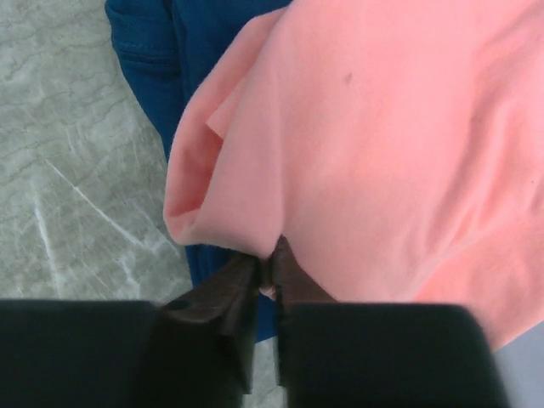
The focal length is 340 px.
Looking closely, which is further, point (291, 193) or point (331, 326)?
point (291, 193)

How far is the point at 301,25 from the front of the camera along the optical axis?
131 mm

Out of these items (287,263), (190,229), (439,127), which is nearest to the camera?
(287,263)

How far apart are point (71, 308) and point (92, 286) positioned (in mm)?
130

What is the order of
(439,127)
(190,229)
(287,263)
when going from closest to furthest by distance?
1. (287,263)
2. (190,229)
3. (439,127)

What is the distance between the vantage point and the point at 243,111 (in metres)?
0.128

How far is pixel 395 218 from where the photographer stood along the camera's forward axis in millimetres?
161

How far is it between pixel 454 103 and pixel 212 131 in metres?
0.118

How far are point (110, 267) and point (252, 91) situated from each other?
9.9 centimetres

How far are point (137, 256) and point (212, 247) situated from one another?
1.37 inches

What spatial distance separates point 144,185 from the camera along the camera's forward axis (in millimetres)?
152

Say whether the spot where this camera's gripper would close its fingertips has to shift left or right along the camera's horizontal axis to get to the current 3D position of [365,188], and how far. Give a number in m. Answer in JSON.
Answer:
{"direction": "right", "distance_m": 0.046}

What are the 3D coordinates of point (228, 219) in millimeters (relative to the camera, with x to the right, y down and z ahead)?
(-19, 7, 127)

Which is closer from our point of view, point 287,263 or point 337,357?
point 337,357

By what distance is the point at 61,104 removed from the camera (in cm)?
13.2

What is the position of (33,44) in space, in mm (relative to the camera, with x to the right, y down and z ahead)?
(-93, -60, 125)

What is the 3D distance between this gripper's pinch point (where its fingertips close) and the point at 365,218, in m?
0.049

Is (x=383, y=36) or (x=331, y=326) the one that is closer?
(x=331, y=326)

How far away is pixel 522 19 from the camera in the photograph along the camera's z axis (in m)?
0.163

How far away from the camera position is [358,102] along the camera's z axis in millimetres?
146

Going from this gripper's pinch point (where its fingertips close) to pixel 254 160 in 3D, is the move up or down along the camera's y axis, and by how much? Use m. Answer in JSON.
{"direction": "up", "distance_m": 0.035}

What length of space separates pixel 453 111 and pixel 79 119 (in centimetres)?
17.0

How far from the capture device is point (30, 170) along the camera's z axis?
12.9cm

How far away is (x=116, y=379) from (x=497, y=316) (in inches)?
8.77

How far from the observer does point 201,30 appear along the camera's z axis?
5.13 inches

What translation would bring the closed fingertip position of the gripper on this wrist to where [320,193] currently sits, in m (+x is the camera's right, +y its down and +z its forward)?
(0.024, -0.022, 0.001)

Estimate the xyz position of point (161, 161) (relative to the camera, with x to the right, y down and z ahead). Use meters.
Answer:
(-0.054, -0.019, 0.154)
